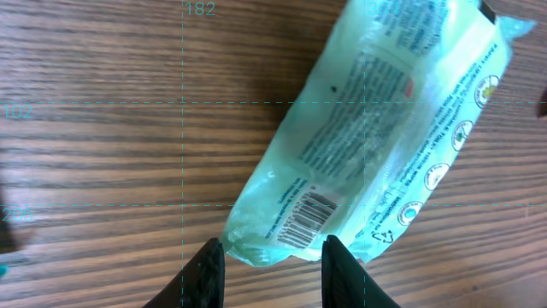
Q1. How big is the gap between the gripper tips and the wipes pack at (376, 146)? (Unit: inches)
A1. I'd put it at 2.0 in.

